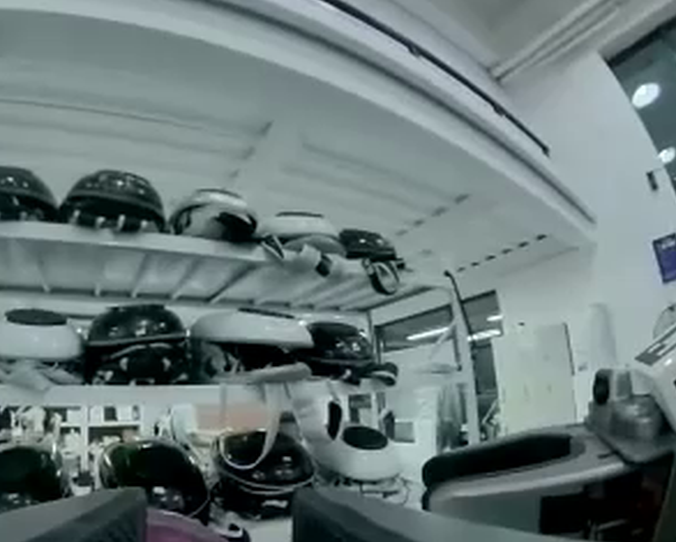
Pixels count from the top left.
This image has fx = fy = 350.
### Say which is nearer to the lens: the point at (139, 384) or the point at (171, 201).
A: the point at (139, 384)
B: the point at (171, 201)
A

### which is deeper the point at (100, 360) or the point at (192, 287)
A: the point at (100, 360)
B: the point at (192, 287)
B

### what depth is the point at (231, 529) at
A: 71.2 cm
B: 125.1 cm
A

